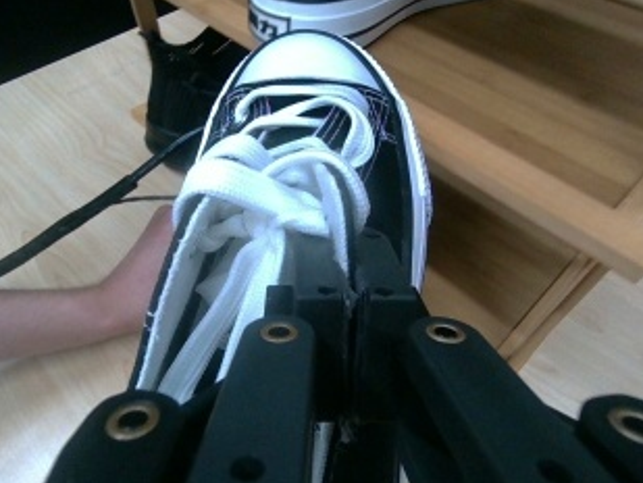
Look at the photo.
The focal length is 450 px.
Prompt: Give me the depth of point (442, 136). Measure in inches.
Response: Point (442, 136) lies at roughly 8.4 inches from the camera.

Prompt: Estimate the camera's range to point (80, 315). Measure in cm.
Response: The z-distance from the camera to point (80, 315) is 29.3 centimetres.

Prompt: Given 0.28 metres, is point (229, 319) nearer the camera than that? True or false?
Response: True.

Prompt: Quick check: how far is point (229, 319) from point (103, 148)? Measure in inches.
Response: The distance of point (229, 319) from point (103, 148) is about 17.0 inches.

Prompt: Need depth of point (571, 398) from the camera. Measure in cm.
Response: The z-distance from the camera to point (571, 398) is 33.6 centimetres.

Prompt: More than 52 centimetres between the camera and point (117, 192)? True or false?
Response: False.

